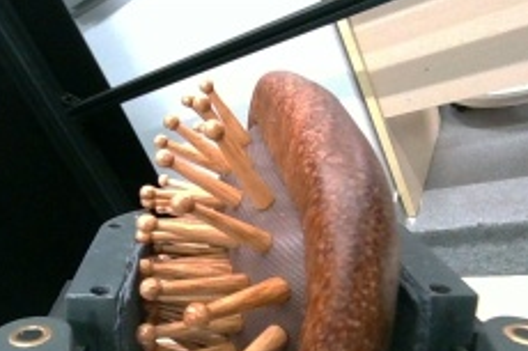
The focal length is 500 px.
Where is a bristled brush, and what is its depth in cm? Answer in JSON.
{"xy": [267, 232], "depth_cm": 9.0}
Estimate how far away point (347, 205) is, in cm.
7.1
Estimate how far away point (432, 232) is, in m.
1.342
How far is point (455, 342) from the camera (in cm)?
7.9
